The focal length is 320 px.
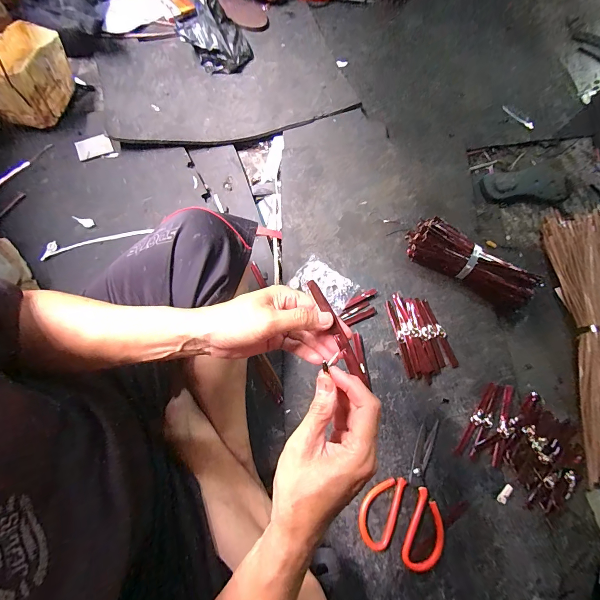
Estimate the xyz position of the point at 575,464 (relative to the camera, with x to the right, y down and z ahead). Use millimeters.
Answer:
(485, 290, 558)

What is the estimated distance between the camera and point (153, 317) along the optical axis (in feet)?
1.052

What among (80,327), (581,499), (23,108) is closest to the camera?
(80,327)

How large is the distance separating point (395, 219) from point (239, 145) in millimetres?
409

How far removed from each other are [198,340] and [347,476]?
0.586 feet

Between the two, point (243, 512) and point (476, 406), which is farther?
point (476, 406)

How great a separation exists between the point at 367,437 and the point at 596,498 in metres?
0.595

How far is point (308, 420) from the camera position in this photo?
0.885 ft

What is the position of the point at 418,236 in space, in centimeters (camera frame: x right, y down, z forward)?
(23.9, -12.8, 64.0)

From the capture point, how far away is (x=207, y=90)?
0.805 meters

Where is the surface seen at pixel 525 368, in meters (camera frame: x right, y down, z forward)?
(0.431, 0.131, 0.606)

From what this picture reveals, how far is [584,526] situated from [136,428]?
75.1cm

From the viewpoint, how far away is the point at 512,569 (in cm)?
48.5

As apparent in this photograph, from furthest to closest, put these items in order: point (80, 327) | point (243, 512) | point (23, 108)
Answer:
point (23, 108) → point (243, 512) → point (80, 327)

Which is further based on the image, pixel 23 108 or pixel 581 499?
pixel 23 108

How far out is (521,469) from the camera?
0.531 metres

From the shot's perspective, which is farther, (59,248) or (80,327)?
(59,248)

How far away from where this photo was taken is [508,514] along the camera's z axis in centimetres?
51.1

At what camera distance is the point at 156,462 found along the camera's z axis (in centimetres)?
43.4

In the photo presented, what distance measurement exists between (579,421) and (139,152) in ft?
3.422

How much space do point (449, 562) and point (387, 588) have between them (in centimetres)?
10.3

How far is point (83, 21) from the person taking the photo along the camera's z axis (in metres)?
0.739

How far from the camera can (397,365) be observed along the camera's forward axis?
23.26 inches
